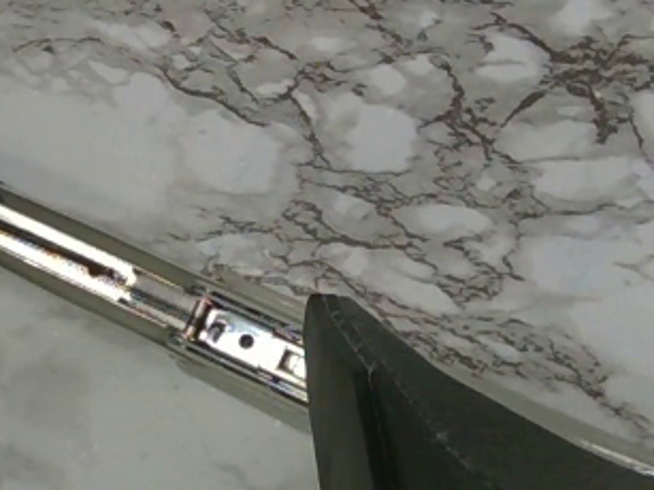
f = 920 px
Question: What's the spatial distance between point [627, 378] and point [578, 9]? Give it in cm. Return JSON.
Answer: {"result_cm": 10.6}

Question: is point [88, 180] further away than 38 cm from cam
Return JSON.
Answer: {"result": false}

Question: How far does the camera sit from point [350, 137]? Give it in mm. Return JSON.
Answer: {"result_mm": 280}

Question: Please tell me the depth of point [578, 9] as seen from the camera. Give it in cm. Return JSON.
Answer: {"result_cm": 28.0}

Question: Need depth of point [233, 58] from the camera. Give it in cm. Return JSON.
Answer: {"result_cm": 28.6}

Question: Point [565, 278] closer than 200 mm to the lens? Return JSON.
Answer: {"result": false}

